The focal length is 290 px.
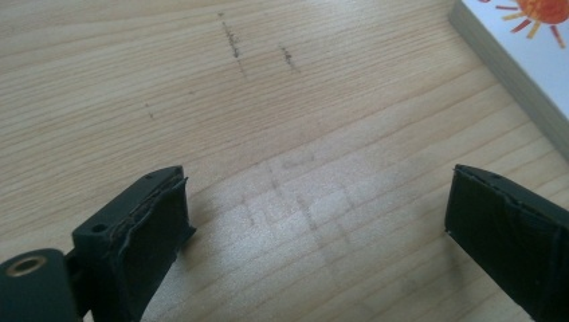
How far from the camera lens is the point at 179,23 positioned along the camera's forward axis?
140 mm

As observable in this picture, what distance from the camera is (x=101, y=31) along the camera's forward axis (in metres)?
0.14

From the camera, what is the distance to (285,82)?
0.415 ft

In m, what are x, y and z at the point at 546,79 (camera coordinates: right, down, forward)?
(0.101, -0.031, 0.112)

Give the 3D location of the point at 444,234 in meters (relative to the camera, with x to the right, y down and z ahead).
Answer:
(0.056, 0.026, 0.102)

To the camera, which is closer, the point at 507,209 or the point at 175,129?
the point at 507,209

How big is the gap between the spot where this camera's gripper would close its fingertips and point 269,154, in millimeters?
19

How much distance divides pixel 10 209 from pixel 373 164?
0.14 meters

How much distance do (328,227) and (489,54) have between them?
0.10 meters

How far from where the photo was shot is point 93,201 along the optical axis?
10.7 centimetres

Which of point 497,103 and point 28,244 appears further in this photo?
point 497,103

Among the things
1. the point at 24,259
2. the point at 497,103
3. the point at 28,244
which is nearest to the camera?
the point at 24,259

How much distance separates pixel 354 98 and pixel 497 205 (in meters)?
0.07

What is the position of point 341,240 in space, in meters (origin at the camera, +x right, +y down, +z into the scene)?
(0.020, 0.028, 0.101)

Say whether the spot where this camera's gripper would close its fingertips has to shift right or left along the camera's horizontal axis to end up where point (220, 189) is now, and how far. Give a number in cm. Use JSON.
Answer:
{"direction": "left", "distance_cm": 3.3}

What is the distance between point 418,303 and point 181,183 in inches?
3.27

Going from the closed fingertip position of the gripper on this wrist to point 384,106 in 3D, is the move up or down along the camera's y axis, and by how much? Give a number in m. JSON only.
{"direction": "up", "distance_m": 0.030}

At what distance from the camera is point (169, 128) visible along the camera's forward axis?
118 mm

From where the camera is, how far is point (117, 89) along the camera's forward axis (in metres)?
0.13

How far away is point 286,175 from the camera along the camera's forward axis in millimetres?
110

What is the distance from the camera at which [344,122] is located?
0.389ft

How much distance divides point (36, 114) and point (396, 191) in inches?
5.87

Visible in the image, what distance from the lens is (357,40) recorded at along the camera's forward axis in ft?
0.44

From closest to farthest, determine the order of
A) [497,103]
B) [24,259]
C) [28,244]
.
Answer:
1. [24,259]
2. [28,244]
3. [497,103]

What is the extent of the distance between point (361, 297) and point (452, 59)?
0.361 ft

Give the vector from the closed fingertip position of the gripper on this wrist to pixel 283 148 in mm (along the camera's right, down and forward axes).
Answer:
(-10, -12, 1)
